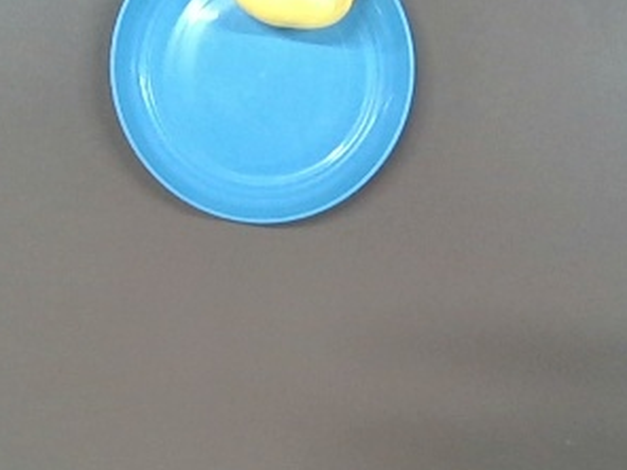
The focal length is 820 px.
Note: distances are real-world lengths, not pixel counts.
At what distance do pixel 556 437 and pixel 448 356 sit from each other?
107 millimetres

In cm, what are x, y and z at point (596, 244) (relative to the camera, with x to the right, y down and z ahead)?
(20.3, 0.7, 59.5)

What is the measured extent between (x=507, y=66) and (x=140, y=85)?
0.819 feet

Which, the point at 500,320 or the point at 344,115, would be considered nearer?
the point at 344,115

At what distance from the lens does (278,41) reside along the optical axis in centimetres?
55.7

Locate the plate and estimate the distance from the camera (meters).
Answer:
(261, 111), 0.563 meters

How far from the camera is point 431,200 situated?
0.585 metres

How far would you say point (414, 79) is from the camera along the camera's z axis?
555 mm

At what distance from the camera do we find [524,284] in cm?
59.8

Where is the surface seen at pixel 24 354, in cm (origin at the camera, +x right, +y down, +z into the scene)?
(-21.3, 8.8, 59.3)

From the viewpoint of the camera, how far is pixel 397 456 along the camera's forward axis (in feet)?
2.026

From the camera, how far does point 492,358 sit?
607 millimetres

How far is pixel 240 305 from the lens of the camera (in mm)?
593

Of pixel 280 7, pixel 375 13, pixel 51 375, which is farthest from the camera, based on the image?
pixel 51 375

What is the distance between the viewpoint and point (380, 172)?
0.580 meters

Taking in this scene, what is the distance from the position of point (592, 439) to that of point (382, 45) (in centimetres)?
33.3

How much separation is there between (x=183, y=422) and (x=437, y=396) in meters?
0.191

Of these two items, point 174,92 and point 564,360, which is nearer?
point 174,92
